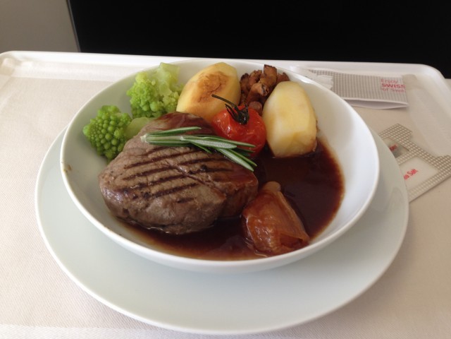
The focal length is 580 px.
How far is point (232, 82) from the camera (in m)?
0.383
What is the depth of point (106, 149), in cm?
35.2
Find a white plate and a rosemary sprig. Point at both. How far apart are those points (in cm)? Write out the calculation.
White plate: at (222, 292), depth ≈ 28.6 cm
Rosemary sprig: at (203, 143), depth ≈ 32.4 cm
Gap across the image ≈ 7.5 cm
Depth gap = 32.4 − 28.6 = 3.8 cm
Straight-line distance = √(gap across the image² + depth gap²) = √(7.5² + 3.8²) = 8.4 cm
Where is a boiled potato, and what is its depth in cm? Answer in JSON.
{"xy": [289, 121], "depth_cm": 36.6}
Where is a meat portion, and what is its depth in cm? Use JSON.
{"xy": [175, 181], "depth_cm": 31.0}
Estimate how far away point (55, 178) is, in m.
0.336
